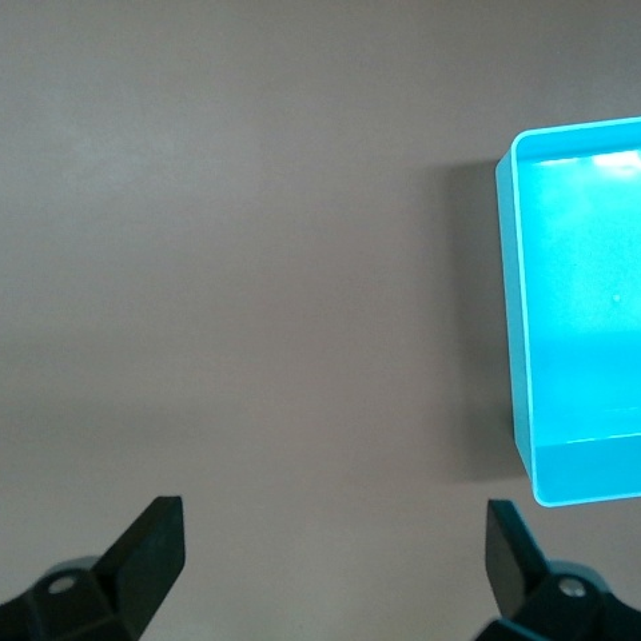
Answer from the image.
<question>Is the fingertip distance to the teal bin seen at (520, 334) shorter than 0.21 m?</question>
<answer>No</answer>
